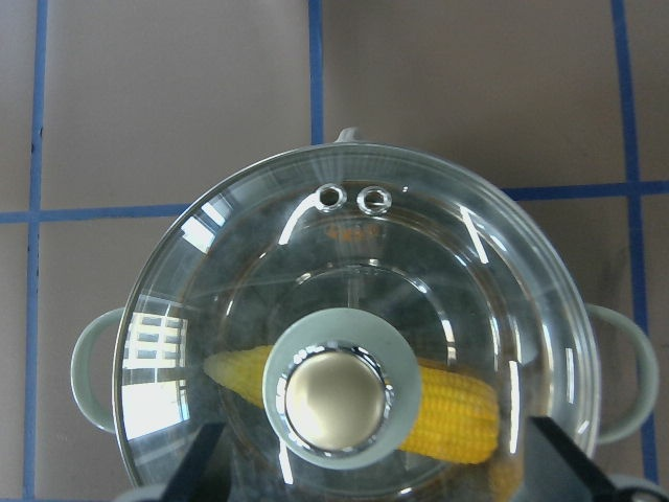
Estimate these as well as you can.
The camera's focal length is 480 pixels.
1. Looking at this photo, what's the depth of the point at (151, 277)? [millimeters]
About 244mm.
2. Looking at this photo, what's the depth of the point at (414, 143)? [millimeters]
About 373mm.
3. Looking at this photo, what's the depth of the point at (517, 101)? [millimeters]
About 368mm.
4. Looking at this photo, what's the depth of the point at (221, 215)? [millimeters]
About 248mm.
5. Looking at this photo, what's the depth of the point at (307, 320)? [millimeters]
About 188mm.
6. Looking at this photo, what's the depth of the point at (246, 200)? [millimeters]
About 249mm.
